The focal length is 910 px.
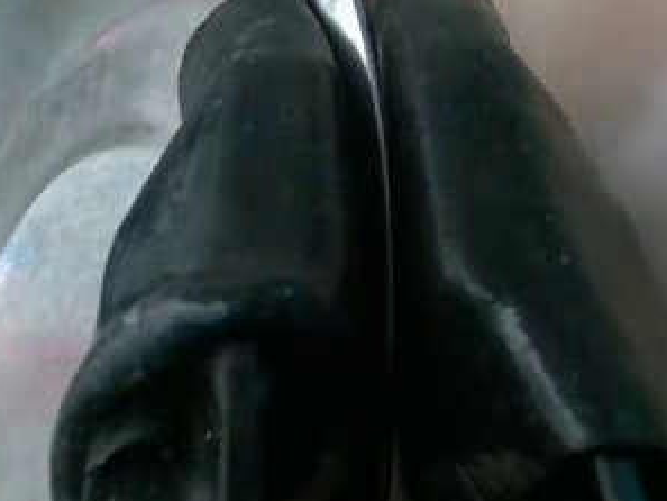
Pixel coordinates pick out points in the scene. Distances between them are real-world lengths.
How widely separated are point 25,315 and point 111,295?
0.128 m

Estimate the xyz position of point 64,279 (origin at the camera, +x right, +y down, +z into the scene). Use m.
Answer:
(-0.054, 0.005, 0.183)

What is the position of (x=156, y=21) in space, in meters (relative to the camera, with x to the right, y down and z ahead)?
(-0.034, -0.044, 0.170)

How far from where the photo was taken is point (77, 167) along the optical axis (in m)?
0.186

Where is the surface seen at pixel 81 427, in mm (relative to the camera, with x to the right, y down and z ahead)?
(-18, 13, 69)

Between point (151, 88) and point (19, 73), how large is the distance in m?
0.043

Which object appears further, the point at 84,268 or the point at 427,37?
the point at 84,268

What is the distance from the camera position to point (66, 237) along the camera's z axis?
18.5 cm

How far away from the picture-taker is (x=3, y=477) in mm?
183

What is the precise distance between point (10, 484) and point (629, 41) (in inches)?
5.46

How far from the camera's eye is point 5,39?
19.2cm

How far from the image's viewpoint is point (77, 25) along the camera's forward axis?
18.4 cm

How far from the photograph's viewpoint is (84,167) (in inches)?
7.26

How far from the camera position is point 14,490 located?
180 mm

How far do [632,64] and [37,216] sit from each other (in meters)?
0.125

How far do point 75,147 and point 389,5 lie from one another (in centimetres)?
11.5

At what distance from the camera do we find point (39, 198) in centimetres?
19.4

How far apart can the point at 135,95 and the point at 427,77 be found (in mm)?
112

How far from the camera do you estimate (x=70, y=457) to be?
0.231ft
